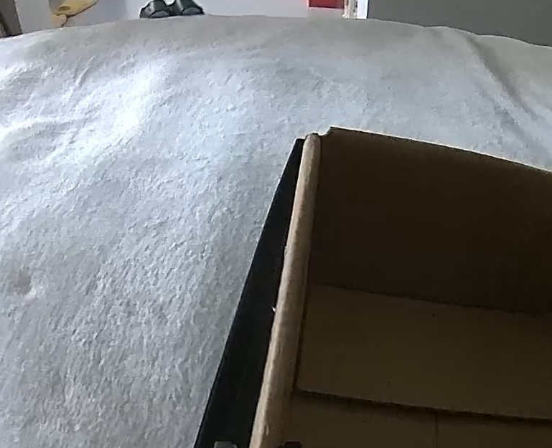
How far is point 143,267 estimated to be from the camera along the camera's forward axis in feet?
0.971

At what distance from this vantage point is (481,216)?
219mm

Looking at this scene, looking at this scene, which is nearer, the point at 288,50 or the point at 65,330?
the point at 65,330

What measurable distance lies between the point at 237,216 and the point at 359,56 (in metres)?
0.319

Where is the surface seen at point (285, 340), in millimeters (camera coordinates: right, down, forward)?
(3, 32, 144)

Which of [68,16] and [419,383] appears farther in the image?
[68,16]

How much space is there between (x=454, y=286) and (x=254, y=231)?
12.5 cm

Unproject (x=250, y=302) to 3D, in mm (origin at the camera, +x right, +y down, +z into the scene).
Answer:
(-12, 37, 246)

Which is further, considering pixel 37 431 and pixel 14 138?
pixel 14 138

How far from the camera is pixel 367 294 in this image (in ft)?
0.838

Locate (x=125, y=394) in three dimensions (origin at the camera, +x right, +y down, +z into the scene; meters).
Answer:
(-0.070, 0.077, 0.230)

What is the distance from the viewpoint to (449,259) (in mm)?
237

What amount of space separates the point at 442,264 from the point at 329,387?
0.078 meters

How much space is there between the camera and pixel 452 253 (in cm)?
23.5

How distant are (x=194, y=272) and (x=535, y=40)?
1552 mm

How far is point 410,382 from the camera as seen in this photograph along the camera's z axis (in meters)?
0.221

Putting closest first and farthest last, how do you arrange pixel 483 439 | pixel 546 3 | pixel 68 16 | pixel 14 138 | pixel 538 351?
1. pixel 483 439
2. pixel 538 351
3. pixel 14 138
4. pixel 546 3
5. pixel 68 16

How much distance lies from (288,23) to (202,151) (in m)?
0.326

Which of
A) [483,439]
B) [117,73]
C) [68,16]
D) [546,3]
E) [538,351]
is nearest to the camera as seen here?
[483,439]

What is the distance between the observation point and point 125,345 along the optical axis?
25.2cm

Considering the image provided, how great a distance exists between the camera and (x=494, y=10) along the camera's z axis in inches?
55.39

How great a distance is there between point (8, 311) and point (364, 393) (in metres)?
0.197

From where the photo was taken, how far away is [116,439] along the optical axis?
0.212 m
